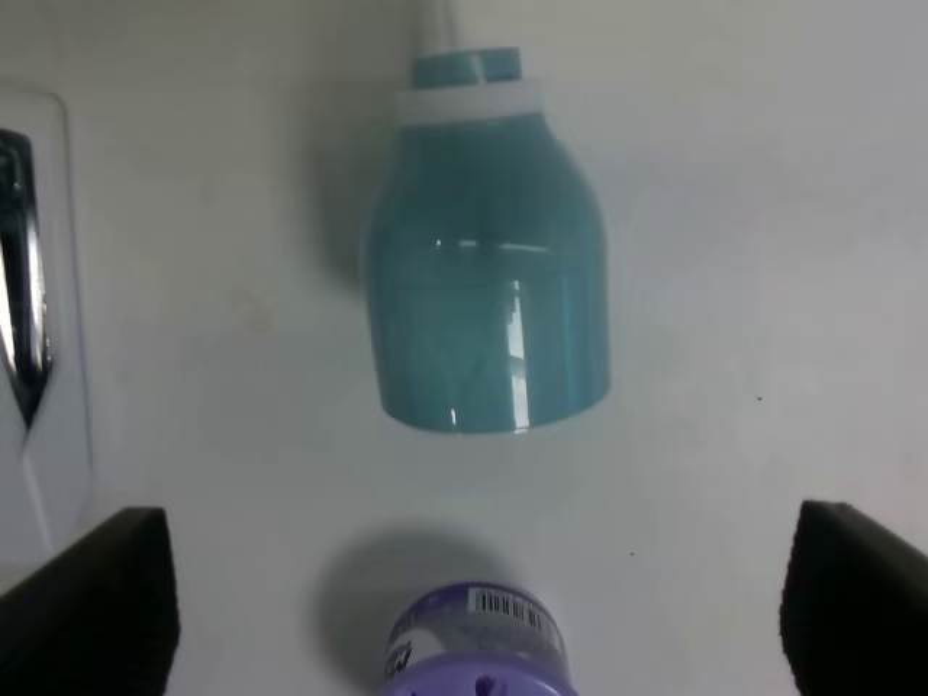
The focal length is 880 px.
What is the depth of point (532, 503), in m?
0.303
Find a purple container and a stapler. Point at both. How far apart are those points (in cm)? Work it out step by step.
Purple container: pixel (471, 638), depth ≈ 27.1 cm
Stapler: pixel (38, 393), depth ≈ 26.8 cm
Gap across the image ≈ 15.0 cm
Depth gap = 27.1 - 26.8 = 0.3 cm
Straight-line distance = √(gap across the image² + depth gap²) = √(15.0² + 0.3²) = 15.0 cm
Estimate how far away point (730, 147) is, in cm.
27.1
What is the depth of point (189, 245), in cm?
27.9
